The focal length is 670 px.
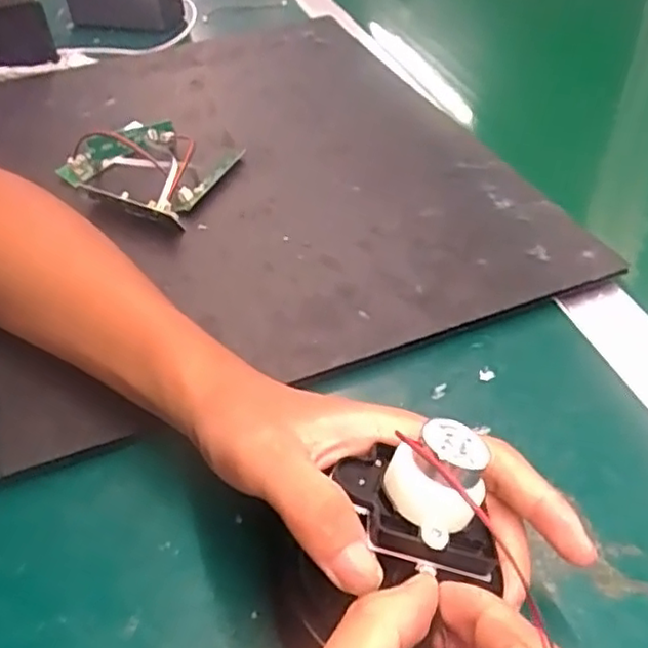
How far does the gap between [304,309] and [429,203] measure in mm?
127

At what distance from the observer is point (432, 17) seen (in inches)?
36.65

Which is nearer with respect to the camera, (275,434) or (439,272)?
(275,434)

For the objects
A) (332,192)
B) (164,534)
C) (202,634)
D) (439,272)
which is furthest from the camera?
(332,192)

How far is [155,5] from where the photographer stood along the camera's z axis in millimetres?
744

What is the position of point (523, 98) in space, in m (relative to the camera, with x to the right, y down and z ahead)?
(0.332, -0.374, 1.116)

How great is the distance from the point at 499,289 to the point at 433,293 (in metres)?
0.038

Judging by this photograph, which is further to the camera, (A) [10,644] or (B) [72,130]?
(B) [72,130]

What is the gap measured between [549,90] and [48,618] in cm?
104.9

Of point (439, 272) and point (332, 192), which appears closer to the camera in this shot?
point (439, 272)

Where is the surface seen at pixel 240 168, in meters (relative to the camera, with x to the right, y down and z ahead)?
(-0.062, -0.115, 0.497)

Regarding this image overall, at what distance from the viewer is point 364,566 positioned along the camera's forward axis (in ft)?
0.684

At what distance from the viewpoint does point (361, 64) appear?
24.03 inches

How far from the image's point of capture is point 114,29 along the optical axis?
748 mm

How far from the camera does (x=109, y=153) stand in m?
0.488

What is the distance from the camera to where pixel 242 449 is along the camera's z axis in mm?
231

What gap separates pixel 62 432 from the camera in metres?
0.335

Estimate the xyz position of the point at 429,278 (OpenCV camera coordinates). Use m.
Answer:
(0.063, -0.027, 0.400)

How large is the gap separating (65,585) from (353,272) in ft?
0.753

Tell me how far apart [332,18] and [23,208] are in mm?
449

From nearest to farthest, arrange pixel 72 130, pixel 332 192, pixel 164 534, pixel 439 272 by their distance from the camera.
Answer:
pixel 164 534 → pixel 439 272 → pixel 332 192 → pixel 72 130

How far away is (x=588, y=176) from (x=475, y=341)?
0.915m

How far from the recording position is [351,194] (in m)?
0.478
